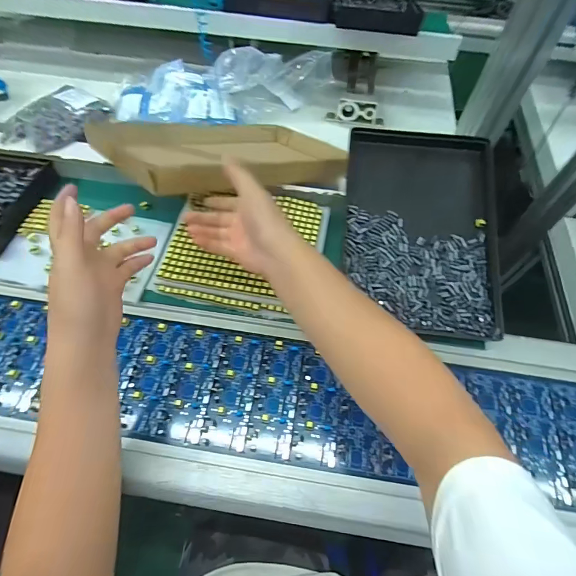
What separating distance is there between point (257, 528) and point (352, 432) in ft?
0.707

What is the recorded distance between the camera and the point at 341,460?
0.392 meters

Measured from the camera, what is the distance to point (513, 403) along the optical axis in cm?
42.5

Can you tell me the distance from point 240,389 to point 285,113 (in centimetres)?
64.6

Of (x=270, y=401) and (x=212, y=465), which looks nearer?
(x=212, y=465)

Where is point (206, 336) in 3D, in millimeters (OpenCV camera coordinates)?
(-102, 61, 458)

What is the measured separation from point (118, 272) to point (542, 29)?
0.587 metres

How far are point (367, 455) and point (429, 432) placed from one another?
0.146 meters

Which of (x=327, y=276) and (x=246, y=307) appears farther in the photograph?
(x=246, y=307)

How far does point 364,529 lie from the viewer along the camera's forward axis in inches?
13.74

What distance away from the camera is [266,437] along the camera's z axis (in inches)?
15.83

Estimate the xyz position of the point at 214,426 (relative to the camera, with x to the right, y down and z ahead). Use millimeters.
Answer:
(-82, 155, 408)

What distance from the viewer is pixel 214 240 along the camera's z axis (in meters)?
0.399

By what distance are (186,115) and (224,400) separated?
60.6 cm

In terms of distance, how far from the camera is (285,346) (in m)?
0.452

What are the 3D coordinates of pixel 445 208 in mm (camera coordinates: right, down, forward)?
(242, -122, 563)

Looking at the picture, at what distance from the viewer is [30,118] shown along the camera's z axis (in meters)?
0.735

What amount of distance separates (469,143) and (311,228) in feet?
0.861

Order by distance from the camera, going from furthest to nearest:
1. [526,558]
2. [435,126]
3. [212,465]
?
[435,126]
[212,465]
[526,558]

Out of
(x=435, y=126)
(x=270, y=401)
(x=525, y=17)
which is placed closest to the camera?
(x=270, y=401)

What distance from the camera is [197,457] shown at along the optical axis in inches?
15.24

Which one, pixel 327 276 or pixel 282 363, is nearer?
pixel 327 276

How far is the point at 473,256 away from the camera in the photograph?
0.475 meters
